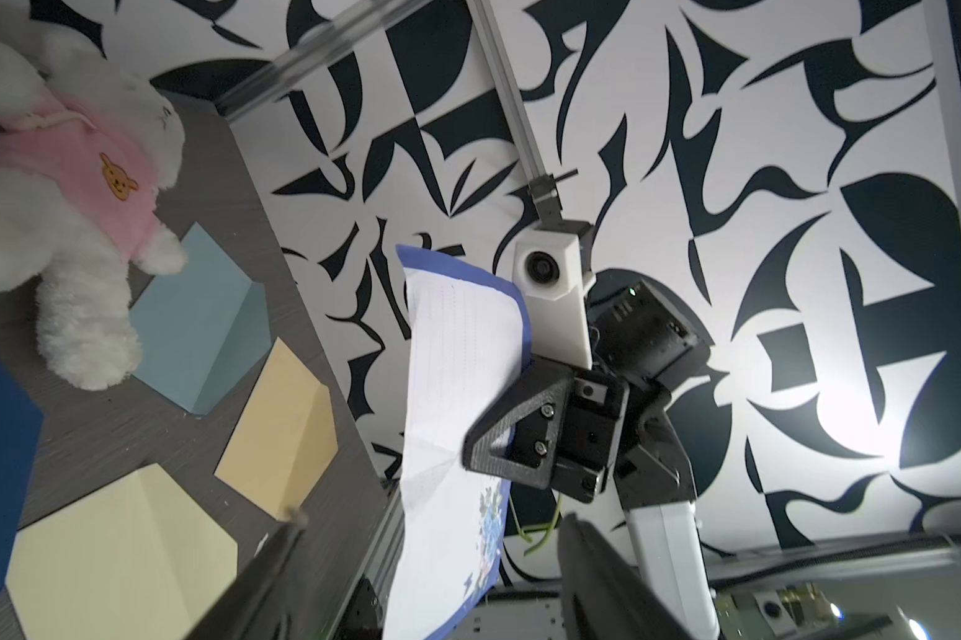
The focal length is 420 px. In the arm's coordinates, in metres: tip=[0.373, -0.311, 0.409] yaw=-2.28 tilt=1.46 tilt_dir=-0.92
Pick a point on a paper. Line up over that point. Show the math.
Paper: pixel (121, 567)
Spot straight below the gripper: left of the image
Offset right in the image ≈ 0.138 m
Offset up in the image ≈ 0.104 m
Image right, in the arm's axes = (cos(yaw), sin(yaw)) = (cos(-2.28), sin(-2.28)) = (-0.651, -0.759)
Image up, in the arm's axes = (-sin(yaw), cos(yaw)) = (0.759, -0.651)
Move = offset right × image right + offset up × image up = 0.138 × (-0.651, -0.759) + 0.104 × (0.759, -0.651) = (-0.011, -0.172) m
New position = tip + move = (0.373, -0.311) + (-0.011, -0.172) = (0.362, -0.483) m
Distance to move = √((-0.011)² + (-0.172)²) = 0.172 m
Lined up before the move (within 0.02 m)? 0.172 ≥ 0.02, so no
